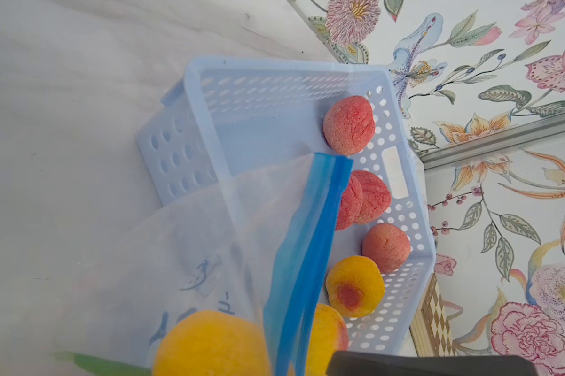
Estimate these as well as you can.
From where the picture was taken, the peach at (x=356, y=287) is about 32.8 cm away.
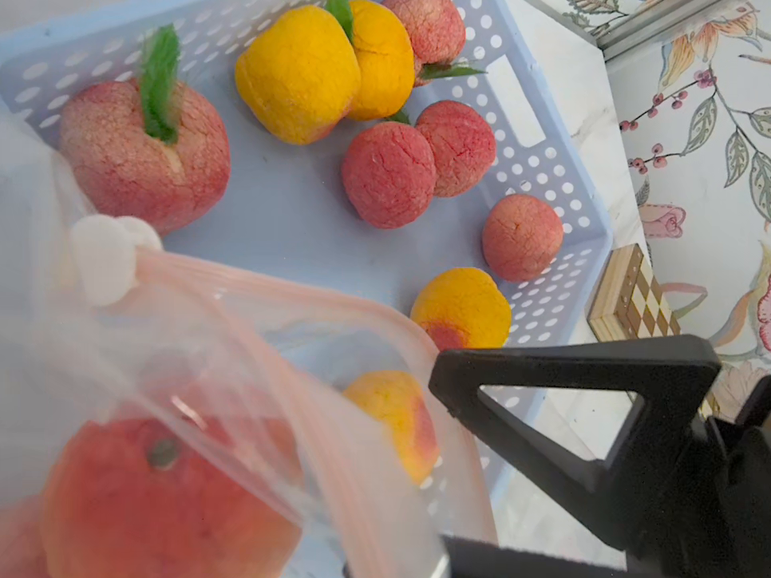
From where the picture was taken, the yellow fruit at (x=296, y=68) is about 26.4 cm away.
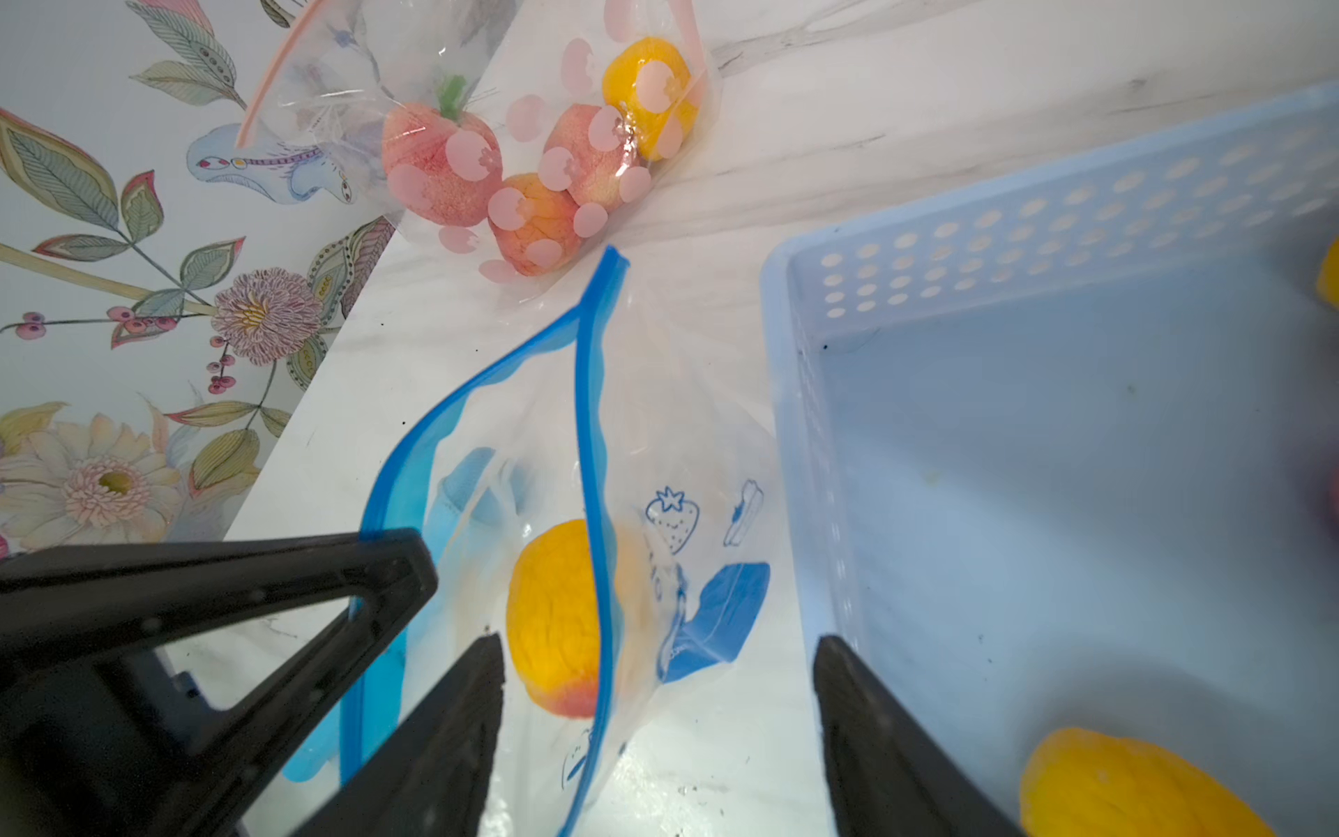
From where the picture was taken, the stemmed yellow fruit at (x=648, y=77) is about 27.3 cm away.
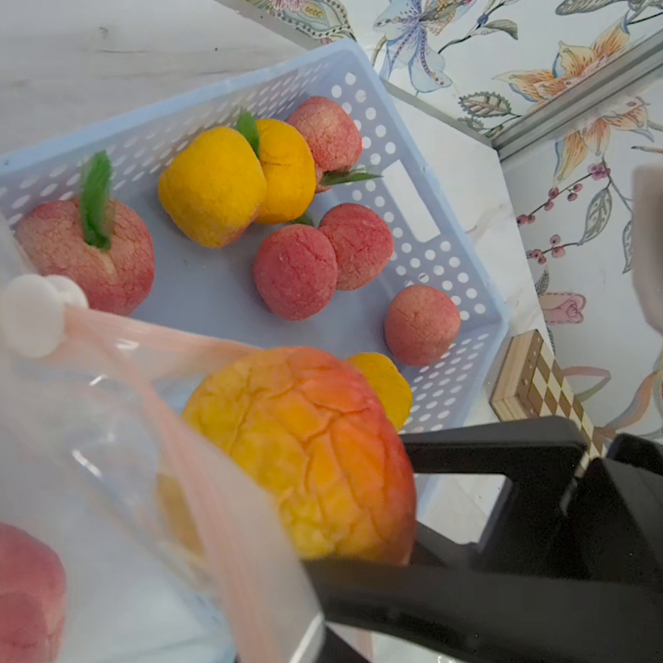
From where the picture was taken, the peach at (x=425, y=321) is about 40.5 cm away.
